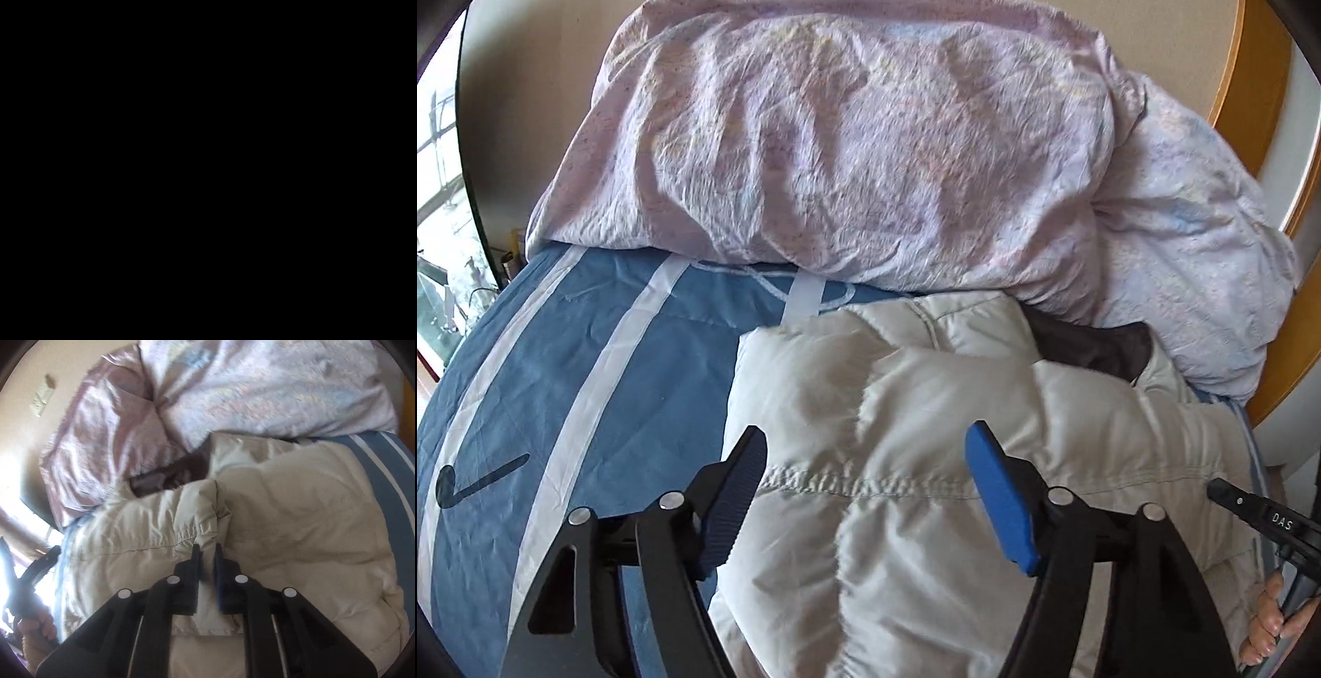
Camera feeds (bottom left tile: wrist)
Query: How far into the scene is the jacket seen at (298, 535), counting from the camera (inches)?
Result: 5.0 inches.
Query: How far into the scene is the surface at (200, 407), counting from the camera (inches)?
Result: 8.9 inches.
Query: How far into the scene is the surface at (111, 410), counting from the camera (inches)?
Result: 8.9 inches.
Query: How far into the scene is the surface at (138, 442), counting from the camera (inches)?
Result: 10.4 inches.
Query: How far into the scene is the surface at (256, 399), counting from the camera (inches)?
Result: 7.6 inches.
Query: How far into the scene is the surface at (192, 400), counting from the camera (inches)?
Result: 9.0 inches.
